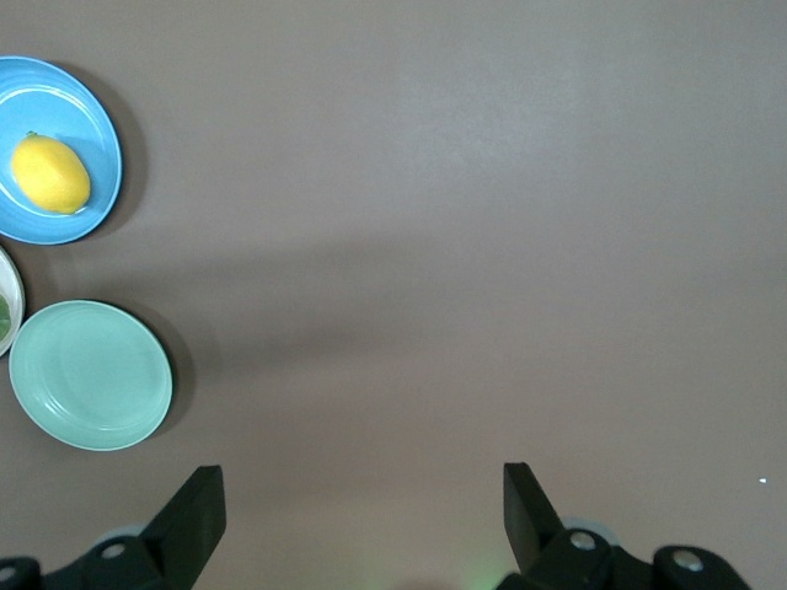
Prompt: Which would be more likely to stick out past the edges of a small coaster if placed on it, the mint-green plate near (91, 374) or the lemon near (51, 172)?
Options: the lemon | the mint-green plate
Response: the mint-green plate

Prompt: If the mint-green plate near (91, 374) and the lemon were each laid flat in a case, which would need the longer case, the mint-green plate near (91, 374) or the lemon?
Options: the mint-green plate | the lemon
Response: the mint-green plate

